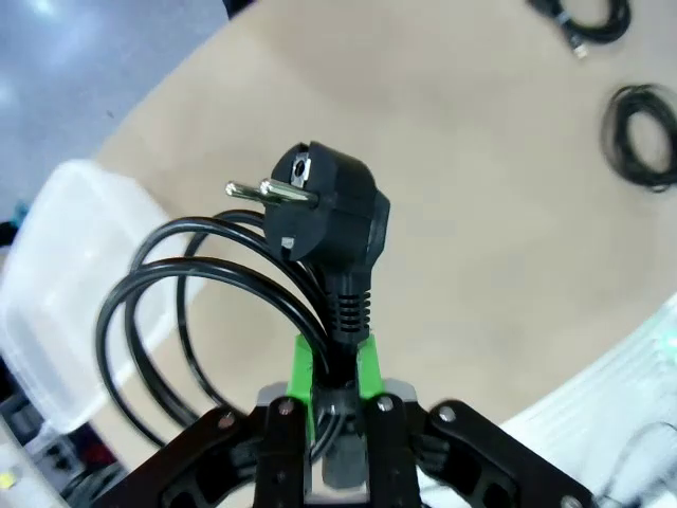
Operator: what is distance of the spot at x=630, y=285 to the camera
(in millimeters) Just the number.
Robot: 379
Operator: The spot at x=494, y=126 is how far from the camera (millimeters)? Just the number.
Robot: 372
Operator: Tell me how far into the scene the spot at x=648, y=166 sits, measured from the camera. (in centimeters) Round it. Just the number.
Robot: 35
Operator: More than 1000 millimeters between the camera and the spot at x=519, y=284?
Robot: Nope.
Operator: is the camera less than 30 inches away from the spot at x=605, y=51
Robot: Yep.
